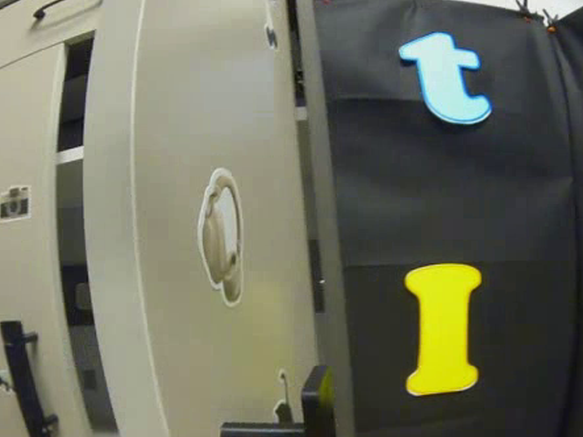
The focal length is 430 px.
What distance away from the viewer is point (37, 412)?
29.2 cm

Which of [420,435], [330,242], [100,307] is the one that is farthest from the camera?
[420,435]

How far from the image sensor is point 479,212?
78.0cm

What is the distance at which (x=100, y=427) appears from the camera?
1.959ft

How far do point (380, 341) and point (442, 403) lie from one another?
0.21 metres

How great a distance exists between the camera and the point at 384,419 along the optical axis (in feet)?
2.44

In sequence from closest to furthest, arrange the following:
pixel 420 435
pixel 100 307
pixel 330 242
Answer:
pixel 100 307
pixel 330 242
pixel 420 435

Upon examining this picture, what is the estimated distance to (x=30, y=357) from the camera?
1.059 feet

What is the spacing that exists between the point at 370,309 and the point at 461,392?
11.16 inches

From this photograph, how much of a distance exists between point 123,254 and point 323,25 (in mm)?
925

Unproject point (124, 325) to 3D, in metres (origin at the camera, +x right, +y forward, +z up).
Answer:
(-0.040, 0.092, -0.028)

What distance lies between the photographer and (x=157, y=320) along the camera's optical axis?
0.10 metres

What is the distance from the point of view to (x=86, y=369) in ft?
2.10

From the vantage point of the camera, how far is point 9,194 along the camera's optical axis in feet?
1.13

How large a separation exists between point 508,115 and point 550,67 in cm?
23.6

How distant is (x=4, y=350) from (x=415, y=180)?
2.402 feet

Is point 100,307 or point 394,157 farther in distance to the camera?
point 394,157

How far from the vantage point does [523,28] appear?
0.87 metres

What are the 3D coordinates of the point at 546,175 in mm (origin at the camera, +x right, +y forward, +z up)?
(544, 791, 125)

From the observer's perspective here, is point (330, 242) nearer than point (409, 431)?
Yes

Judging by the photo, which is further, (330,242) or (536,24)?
(536,24)

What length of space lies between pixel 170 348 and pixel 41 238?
307 millimetres

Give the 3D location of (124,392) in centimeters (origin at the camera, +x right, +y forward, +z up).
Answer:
(-4.2, 9.0, -4.7)
